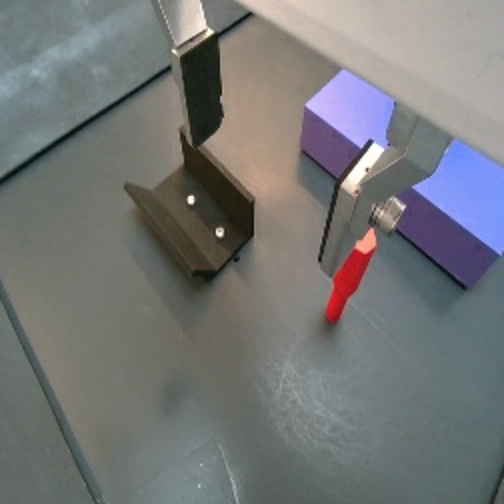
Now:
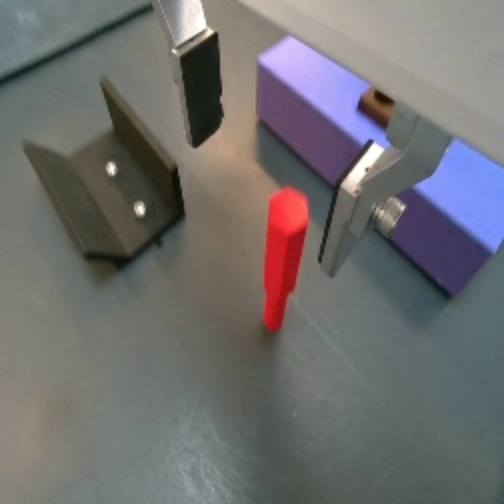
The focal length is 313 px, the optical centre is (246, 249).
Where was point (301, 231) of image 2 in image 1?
[371, 251]
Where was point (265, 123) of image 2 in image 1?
[307, 154]
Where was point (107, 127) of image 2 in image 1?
[179, 163]
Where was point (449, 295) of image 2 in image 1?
[465, 288]
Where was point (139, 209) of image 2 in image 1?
[219, 232]
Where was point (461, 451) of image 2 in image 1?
[480, 402]
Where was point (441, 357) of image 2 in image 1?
[461, 335]
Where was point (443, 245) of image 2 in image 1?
[460, 250]
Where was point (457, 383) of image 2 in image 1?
[475, 354]
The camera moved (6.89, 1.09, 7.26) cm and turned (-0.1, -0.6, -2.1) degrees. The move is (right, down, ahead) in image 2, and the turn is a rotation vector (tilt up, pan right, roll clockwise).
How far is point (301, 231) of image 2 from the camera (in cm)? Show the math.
Match in image 1: (371, 251)
Lens distortion: small
With the camera's turn undone = (371, 251) rotated by (0.1, 0.6, 2.1) degrees = (375, 255)
Disparity in x = 375 - 301 = 74 px
Pixels from centre = 375 - 246 = 129 px
Depth = (focal length * move right - pixels from centre * move ahead) / disparity = (313 * 6.89 - 129 * 7.26) / 74 = (2156.57 - 936.54) / 74 = 1220.03 / 74 = 16.5 cm
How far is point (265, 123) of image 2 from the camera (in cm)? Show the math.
Match in image 1: (307, 154)
Lens distortion: small, but non-square pixels can throw off triangulation
Estimated depth ~ 33.7 cm
